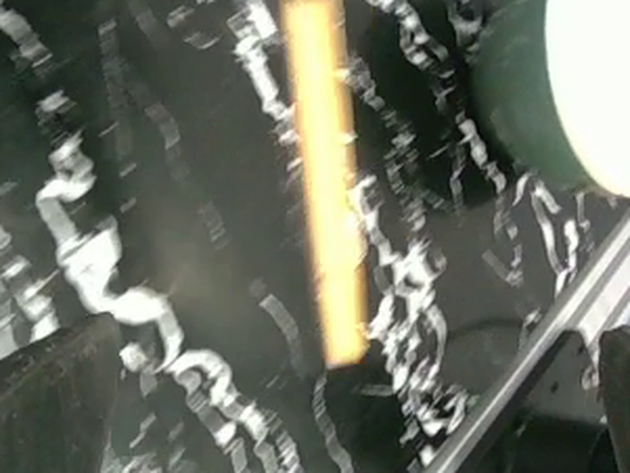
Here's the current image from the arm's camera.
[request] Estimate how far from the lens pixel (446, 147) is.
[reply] about 472 mm
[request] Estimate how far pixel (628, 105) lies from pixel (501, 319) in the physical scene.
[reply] about 154 mm
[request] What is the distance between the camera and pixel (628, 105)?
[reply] about 491 mm
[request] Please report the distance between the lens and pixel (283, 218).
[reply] about 390 mm
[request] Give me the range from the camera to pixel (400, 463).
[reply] about 431 mm
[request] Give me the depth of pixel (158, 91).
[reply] about 350 mm
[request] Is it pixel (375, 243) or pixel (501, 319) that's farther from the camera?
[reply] pixel (501, 319)
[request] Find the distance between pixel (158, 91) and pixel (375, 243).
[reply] about 141 mm
